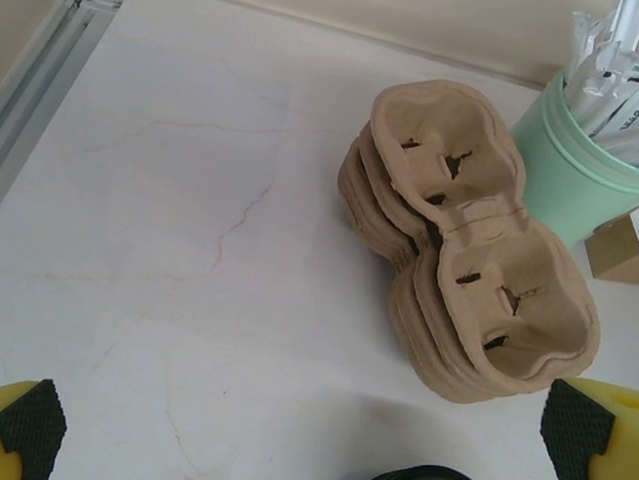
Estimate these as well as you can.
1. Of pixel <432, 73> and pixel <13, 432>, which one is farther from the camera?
Pixel <432, 73>.
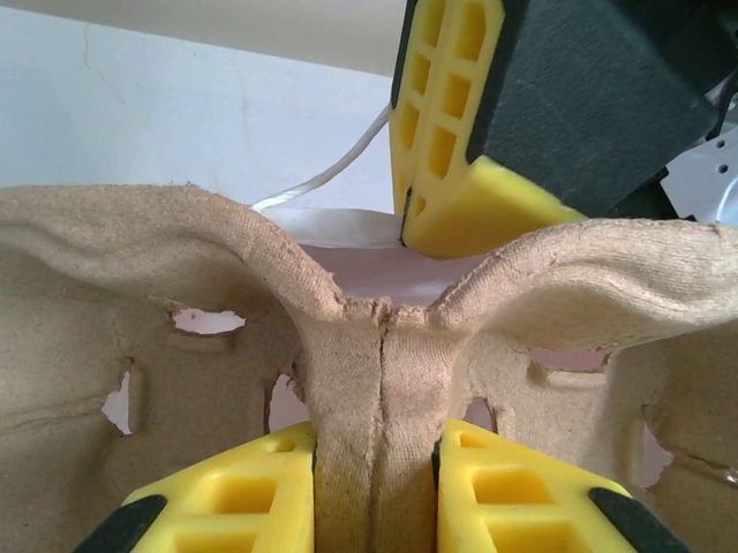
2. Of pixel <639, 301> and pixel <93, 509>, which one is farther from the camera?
Pixel <93, 509>.
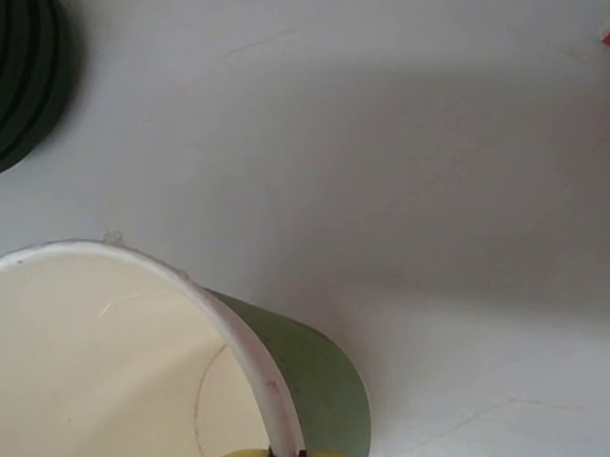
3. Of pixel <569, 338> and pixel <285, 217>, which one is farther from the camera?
Pixel <285, 217>.
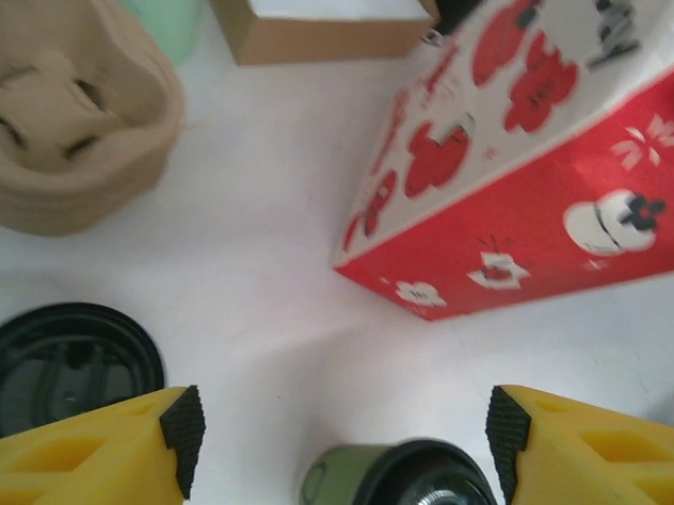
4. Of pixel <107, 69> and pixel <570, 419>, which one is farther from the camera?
Pixel <107, 69>.
